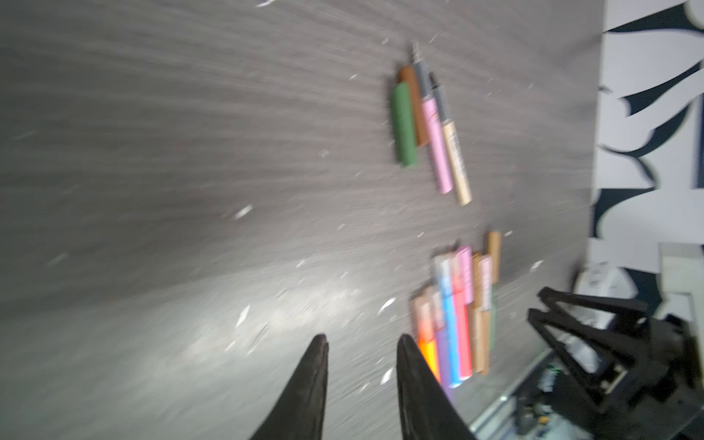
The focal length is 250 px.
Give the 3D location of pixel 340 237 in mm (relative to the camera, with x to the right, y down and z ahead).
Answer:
(-15, 18, 180)

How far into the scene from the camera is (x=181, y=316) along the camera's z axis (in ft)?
0.421

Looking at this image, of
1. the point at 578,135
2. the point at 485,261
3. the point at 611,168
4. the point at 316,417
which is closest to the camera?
the point at 316,417

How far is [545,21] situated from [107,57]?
0.482 metres

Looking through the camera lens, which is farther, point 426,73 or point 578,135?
point 578,135

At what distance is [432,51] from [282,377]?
0.270 meters

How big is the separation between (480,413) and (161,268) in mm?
383

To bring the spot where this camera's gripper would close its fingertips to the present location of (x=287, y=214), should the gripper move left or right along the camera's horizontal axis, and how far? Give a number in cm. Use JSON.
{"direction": "left", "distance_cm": 4.6}

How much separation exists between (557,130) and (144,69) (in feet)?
1.668

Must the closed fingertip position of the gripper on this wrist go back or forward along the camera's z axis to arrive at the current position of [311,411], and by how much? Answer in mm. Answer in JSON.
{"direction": "back", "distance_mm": 28}

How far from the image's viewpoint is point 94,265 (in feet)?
0.357

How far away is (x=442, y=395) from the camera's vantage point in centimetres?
6.5

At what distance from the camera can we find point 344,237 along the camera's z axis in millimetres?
182

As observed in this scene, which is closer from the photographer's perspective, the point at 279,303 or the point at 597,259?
the point at 279,303

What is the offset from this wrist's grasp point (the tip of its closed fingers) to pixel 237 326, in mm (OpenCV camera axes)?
(-72, 13, 50)

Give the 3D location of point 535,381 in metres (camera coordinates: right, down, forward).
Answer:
(0.274, 0.252, 0.387)

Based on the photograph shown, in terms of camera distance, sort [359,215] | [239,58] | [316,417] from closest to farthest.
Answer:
[316,417]
[239,58]
[359,215]

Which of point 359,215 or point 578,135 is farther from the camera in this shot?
point 578,135

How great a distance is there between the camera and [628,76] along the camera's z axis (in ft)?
1.732

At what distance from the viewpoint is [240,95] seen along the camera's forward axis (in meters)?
0.137

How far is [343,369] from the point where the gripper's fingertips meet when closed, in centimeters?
11.5

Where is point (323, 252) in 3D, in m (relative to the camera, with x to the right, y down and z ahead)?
(-0.026, 0.027, 0.172)

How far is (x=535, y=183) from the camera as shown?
0.363 metres

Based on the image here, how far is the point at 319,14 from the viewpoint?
15.9 centimetres

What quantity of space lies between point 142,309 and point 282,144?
0.106 meters

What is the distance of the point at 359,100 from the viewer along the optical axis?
18.1 cm

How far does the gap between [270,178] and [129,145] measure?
6.4 cm
